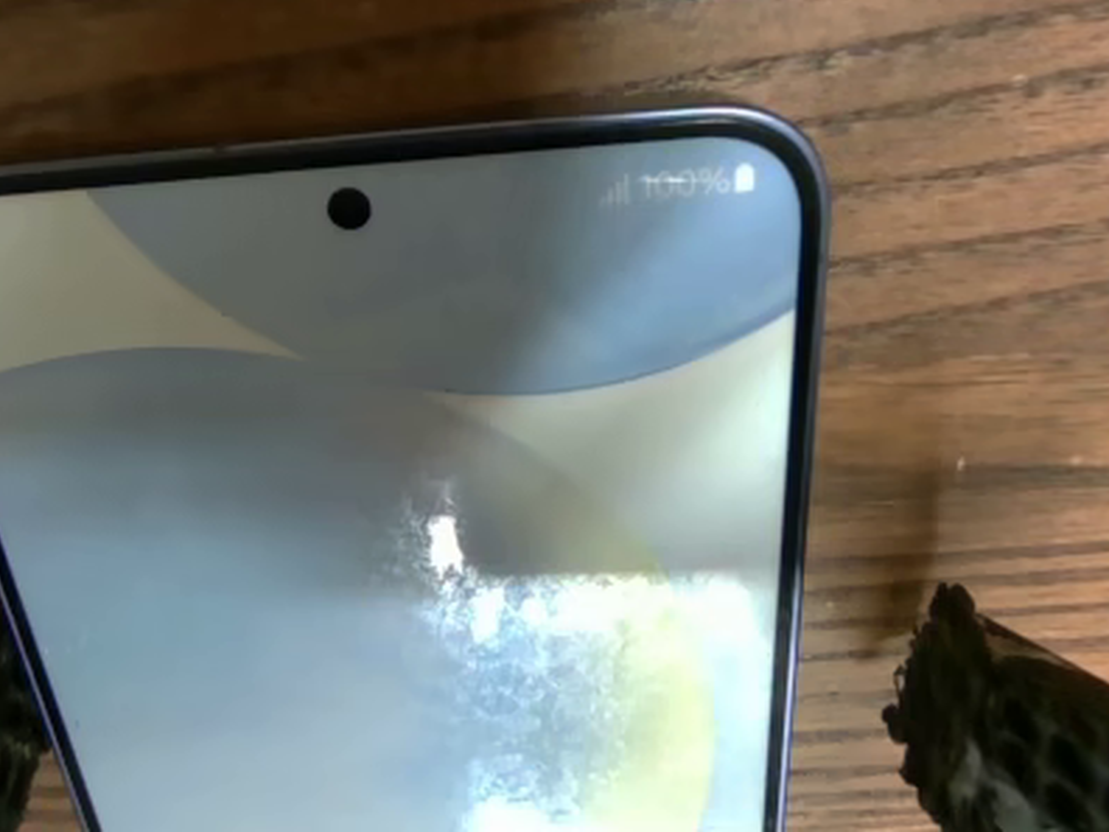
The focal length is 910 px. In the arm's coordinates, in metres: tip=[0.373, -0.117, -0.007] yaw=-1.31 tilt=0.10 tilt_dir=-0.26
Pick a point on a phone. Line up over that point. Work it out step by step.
Phone: pixel (368, 385)
Going straight down, the gripper lands at: (482, 652)
Gap right in the picture ≈ -0.010 m
Gap up in the picture ≈ 0.033 m
Picture right, in the arm's axes = (cos(yaw), sin(yaw)) = (cos(-1.31), sin(-1.31)) = (0.258, -0.966)
Picture up, in the arm's axes = (-sin(yaw), cos(yaw)) = (0.966, 0.258)
Move = gap right * picture right + gap up * picture up = -0.010 * (0.258, -0.966) + 0.033 * (0.966, 0.258) = (0.029, 0.018) m
Goal = tip + move = (0.373, -0.117) + (0.029, 0.018) = (0.402, -0.099) m
Distance to move = sqrt(0.029^2 + 0.018^2) = 0.034 m
Lined up before moving (within 0.02 m)? 0.034 >= 0.02, so no
